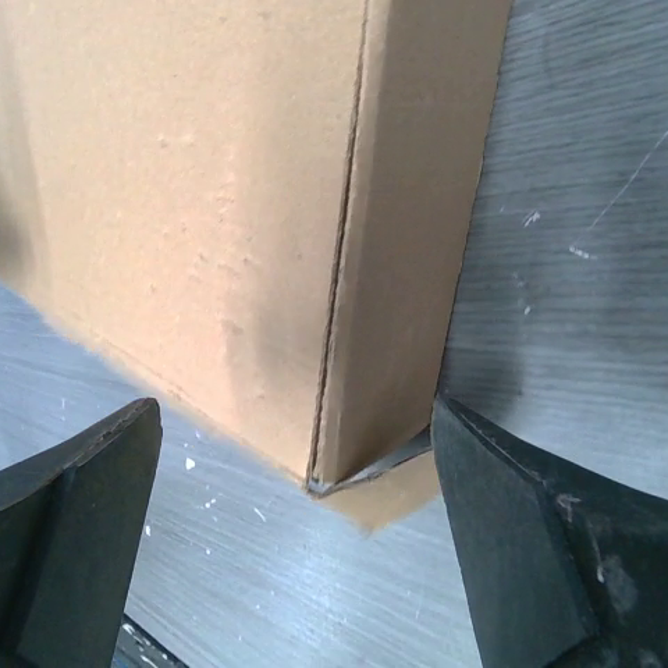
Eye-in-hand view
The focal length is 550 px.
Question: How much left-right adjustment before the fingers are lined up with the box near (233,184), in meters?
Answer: Something like 0.017 meters left.

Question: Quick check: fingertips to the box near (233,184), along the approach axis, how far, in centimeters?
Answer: Approx. 5.4 centimeters.

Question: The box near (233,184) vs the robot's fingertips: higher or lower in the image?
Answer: The box near (233,184) is higher in the image.

